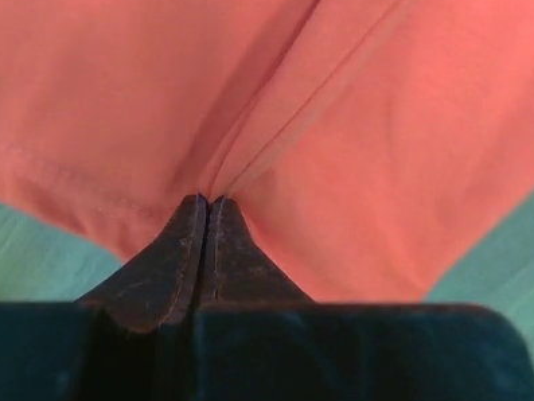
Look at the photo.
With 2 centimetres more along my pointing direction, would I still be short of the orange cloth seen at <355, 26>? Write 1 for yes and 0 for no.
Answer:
1
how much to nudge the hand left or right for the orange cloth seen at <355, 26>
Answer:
For the orange cloth seen at <355, 26>: 38 millimetres right.
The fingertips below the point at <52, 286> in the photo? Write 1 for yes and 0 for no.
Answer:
0.
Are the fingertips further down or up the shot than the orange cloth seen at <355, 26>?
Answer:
The fingertips are further down in the shot.
